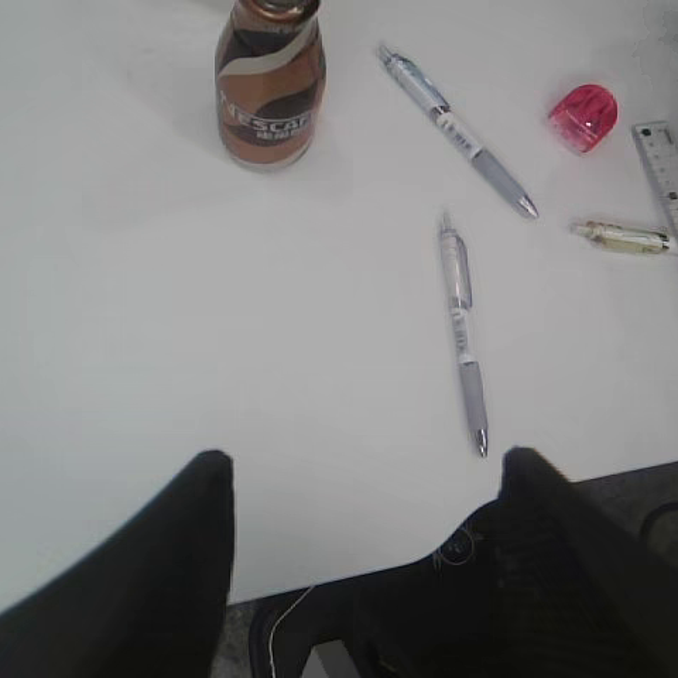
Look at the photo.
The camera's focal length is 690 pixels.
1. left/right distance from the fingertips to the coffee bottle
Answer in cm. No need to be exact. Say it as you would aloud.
left: four centimetres
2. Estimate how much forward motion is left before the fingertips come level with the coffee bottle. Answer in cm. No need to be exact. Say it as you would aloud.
twenty-four centimetres
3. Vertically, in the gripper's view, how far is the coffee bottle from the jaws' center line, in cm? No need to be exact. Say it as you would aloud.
up: seven centimetres
